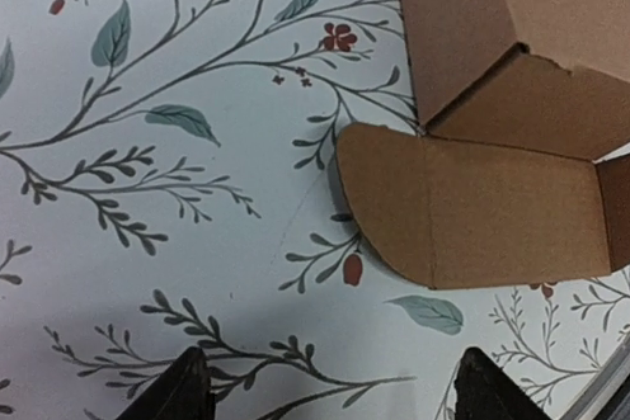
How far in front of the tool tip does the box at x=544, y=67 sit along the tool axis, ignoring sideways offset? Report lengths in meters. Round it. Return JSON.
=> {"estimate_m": 0.06}
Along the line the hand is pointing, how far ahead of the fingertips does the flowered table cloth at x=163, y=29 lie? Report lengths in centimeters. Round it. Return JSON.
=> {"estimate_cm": 9}
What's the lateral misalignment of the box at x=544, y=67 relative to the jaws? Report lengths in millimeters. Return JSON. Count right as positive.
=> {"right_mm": 64}
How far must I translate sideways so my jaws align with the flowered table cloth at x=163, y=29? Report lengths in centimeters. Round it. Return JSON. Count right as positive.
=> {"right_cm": -6}
